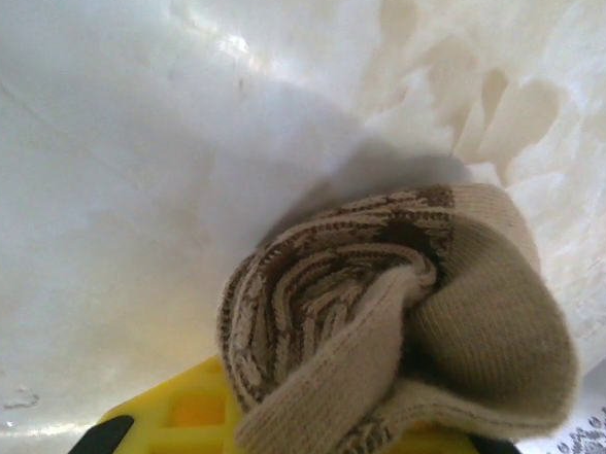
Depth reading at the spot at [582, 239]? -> 19.0 centimeters
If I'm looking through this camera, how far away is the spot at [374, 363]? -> 6.6 centimeters
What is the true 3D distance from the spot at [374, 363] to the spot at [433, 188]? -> 4.2 centimeters
